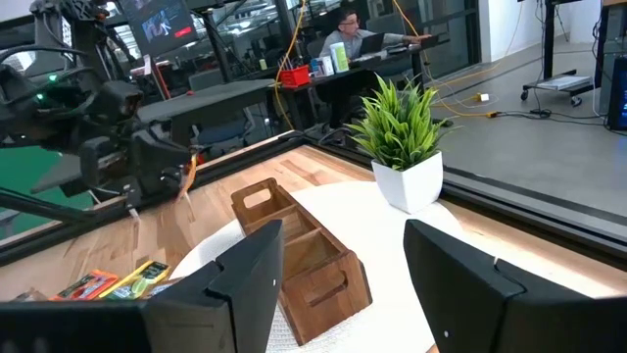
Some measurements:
Operator: How far is the brown wooden tray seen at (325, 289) from the end effector fingertips?
[A] 393 millimetres
[B] 170 millimetres
[C] 598 millimetres
[D] 259 millimetres
Robot: B
